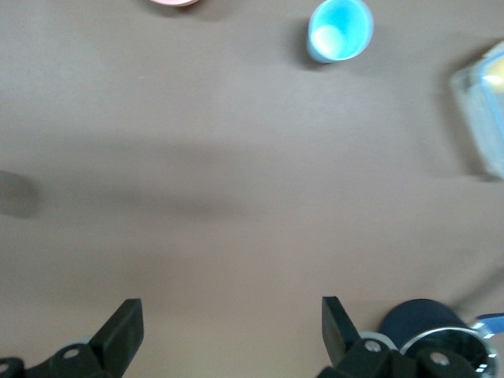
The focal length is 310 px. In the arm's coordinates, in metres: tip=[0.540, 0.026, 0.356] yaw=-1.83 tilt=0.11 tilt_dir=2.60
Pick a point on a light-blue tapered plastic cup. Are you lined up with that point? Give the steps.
Light-blue tapered plastic cup: pixel (340, 27)
Where the gripper would land: (251, 178)
Error right in the picture ≈ 0.137 m
Error up in the picture ≈ 0.232 m
Picture right, in the arm's axes = (cos(yaw), sin(yaw)) = (cos(-1.83), sin(-1.83)) = (-0.256, -0.967)
Picture up, in the arm's axes = (-sin(yaw), cos(yaw)) = (0.967, -0.256)
Move = error right · picture right + error up · picture up = 0.137 · (-0.256, -0.967) + 0.232 · (0.967, -0.256) = (0.189, -0.192) m
New position = tip + move = (0.540, 0.026) + (0.189, -0.192) = (0.729, -0.166) m
Length of the move = √(0.189² + (-0.192)²) = 0.269 m
Lined up (within 0.02 m)? 0.269 ≥ 0.02, so no
